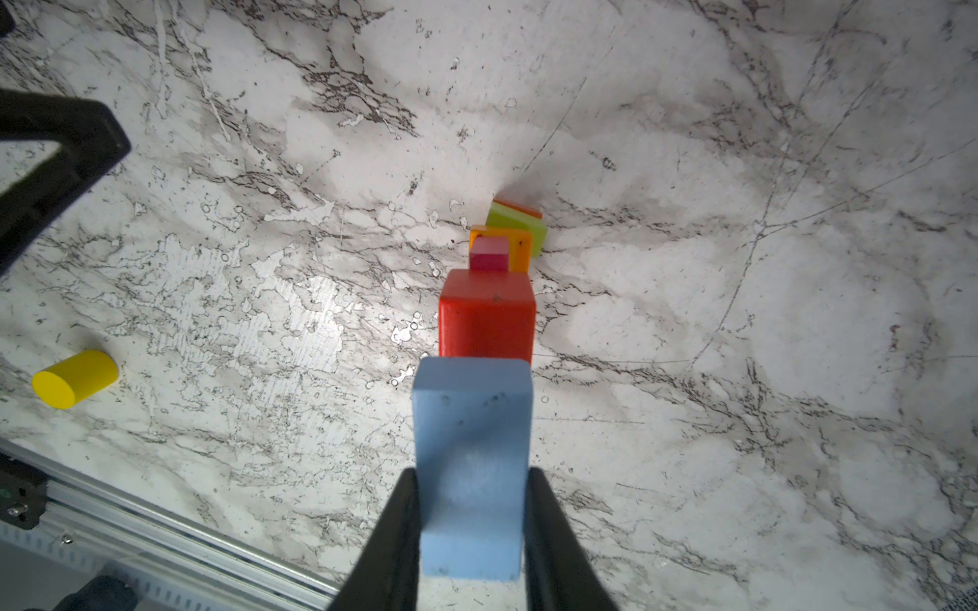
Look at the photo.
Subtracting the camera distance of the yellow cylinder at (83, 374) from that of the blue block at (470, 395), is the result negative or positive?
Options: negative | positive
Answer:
negative
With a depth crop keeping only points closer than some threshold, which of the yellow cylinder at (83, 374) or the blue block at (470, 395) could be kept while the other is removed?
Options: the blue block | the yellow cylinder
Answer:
the blue block
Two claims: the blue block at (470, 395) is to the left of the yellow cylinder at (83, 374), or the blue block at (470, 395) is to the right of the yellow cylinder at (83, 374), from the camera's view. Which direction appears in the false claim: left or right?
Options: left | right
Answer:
left
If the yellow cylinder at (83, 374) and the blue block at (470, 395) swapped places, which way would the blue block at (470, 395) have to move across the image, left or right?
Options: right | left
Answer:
left
